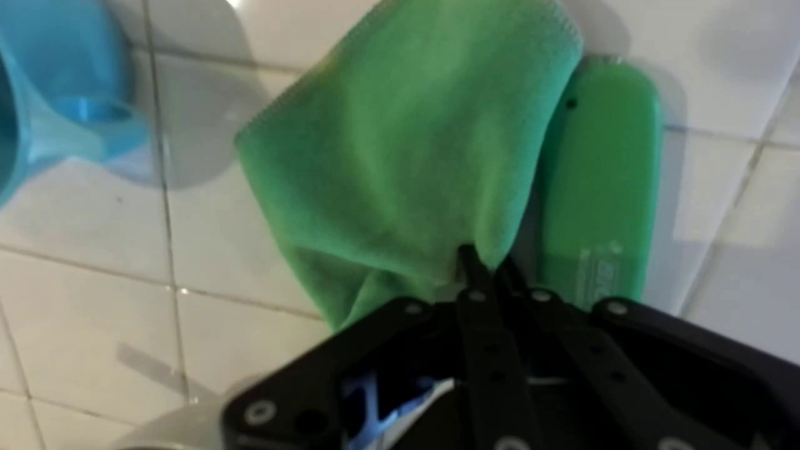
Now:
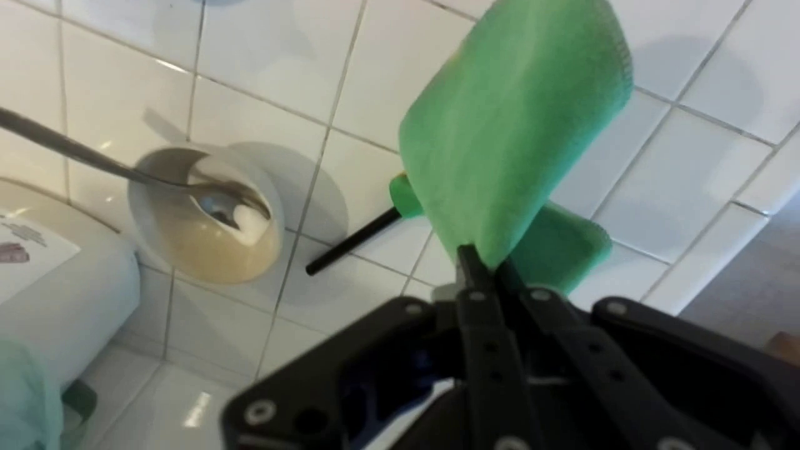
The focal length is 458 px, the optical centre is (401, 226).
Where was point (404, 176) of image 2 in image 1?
hidden
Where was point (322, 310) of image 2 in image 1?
out of view
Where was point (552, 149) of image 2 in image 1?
moved
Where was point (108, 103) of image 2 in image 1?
[70, 344]
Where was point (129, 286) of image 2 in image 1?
out of view
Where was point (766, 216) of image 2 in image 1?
out of view
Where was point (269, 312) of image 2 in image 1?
out of view
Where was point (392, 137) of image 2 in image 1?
hidden
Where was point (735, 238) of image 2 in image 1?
out of view
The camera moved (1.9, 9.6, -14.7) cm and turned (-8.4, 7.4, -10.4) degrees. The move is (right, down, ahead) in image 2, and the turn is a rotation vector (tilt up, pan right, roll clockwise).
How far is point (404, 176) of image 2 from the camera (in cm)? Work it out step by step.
In image 1: hidden, so can't triangulate
Depth by eye ≈ 36.8 cm
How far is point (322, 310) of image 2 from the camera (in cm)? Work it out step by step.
In image 1: out of view, so can't triangulate
Depth by eye ≈ 47.0 cm
